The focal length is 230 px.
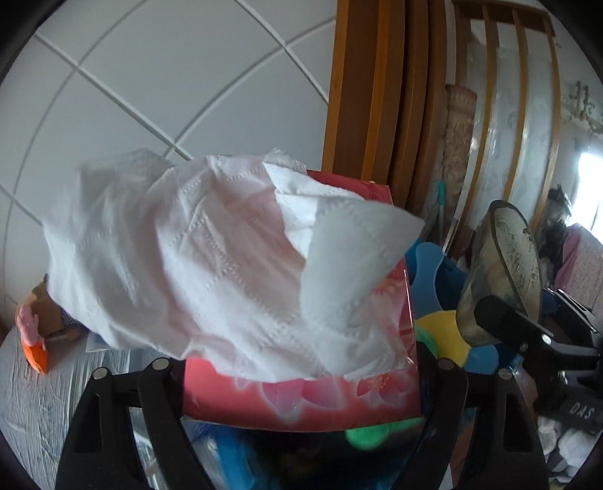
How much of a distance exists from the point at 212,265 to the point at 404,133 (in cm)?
80.0

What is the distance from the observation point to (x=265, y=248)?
2.85 inches

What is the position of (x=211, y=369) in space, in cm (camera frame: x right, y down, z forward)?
(-3.0, 3.8, 6.7)

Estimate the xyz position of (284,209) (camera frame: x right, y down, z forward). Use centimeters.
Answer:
(-0.5, -1.5, 7.5)

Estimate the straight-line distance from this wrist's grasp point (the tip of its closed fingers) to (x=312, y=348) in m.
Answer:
0.065

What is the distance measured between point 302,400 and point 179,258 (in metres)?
0.060

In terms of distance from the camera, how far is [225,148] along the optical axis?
567 mm

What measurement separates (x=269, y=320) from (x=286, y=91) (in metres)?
0.693

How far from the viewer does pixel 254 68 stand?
18.70 inches

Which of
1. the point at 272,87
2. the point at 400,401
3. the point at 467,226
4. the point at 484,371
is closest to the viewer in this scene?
the point at 400,401

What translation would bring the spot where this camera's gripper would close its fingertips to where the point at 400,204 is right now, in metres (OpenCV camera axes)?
(0.379, -0.224, 0.678)

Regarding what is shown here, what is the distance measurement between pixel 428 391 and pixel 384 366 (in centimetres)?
2.0

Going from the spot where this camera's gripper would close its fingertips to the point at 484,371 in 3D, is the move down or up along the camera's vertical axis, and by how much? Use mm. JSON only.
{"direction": "down", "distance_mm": 104}

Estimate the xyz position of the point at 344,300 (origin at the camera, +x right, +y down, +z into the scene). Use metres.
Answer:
(0.013, 0.013, 0.065)

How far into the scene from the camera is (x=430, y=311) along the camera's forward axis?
0.922 feet

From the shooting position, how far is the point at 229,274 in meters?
0.066

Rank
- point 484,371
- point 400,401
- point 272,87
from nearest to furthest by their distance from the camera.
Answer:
point 400,401 < point 484,371 < point 272,87

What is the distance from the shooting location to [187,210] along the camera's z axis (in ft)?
0.235

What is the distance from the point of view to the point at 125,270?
0.207ft

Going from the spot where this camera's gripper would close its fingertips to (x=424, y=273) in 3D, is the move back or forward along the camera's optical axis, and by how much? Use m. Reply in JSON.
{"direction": "forward", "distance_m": 0.202}

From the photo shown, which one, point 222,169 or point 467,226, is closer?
point 222,169

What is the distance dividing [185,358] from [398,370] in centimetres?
7.5

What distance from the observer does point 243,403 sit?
0.062 m

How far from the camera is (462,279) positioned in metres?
0.326

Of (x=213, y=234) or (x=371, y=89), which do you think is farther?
(x=371, y=89)

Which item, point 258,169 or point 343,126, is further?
point 343,126
